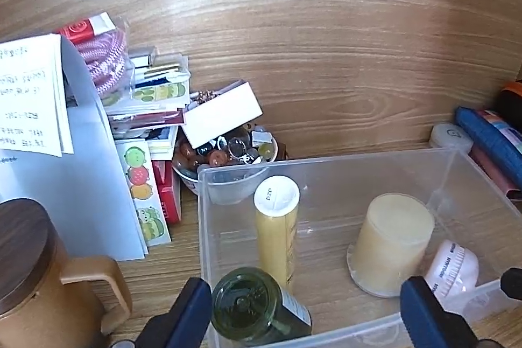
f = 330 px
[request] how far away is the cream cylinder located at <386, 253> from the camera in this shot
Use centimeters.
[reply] 23.5 cm.
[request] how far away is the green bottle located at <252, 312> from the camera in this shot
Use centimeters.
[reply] 15.5 cm.
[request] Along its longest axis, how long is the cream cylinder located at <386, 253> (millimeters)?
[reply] 86 mm.
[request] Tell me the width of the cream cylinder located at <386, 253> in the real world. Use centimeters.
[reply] 5.2 cm.
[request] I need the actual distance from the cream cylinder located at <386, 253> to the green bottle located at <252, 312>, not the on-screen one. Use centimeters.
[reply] 11.8 cm.
